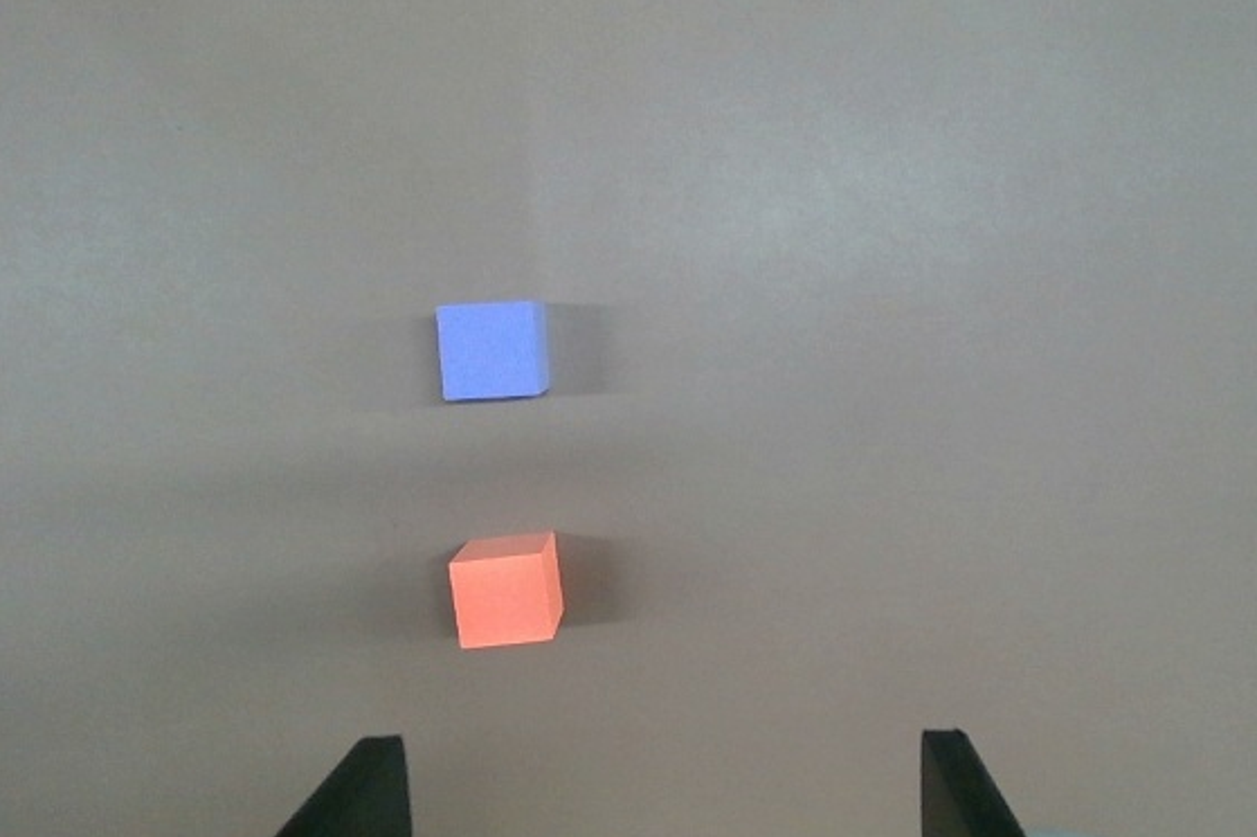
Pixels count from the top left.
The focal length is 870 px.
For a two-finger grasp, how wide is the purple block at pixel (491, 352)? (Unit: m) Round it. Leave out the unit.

0.07

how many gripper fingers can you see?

there are two gripper fingers in view.

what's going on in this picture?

a blue block and an orange-red block sit on a plain grey surface, with two dark gripper fingers poking in at the bottom.

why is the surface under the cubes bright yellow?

it isn't yellow, the surface is grey.

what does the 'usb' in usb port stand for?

universal serial bus

